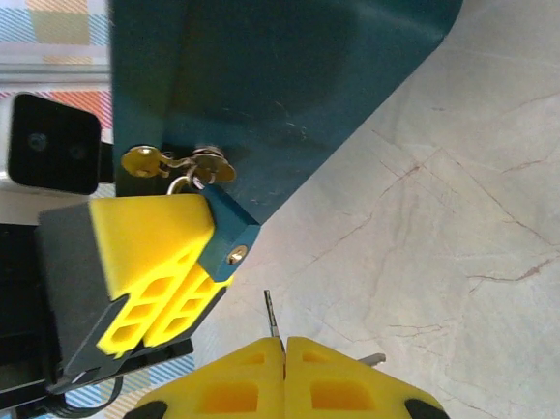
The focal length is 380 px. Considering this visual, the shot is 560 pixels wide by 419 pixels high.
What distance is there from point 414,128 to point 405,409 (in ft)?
0.360

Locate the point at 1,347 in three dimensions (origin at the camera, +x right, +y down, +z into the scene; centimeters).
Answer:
(-10.1, 5.0, 13.5)

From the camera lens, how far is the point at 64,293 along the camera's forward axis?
12.6cm

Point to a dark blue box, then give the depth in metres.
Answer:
(263, 69), 0.102 metres

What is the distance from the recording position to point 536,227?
0.110 m

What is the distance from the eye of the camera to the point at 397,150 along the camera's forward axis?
0.154 metres

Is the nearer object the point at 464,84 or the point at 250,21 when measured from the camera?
the point at 250,21

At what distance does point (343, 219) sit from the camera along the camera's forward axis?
195 millimetres

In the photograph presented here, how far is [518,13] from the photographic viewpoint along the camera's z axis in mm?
106

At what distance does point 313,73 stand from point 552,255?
0.279 feet

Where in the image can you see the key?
(271,316)

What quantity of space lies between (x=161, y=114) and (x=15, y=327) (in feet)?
0.319

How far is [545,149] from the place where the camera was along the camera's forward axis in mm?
104

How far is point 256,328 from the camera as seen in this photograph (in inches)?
13.47

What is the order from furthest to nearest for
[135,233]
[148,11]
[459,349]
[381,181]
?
[381,181]
[459,349]
[135,233]
[148,11]

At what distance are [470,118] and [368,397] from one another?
0.097 meters

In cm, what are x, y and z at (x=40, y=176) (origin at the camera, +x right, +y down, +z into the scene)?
(-10.6, -1.5, 16.6)

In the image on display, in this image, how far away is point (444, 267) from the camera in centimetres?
14.2

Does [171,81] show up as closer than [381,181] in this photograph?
Yes

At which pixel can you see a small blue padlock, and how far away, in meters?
[226,236], 0.122 meters
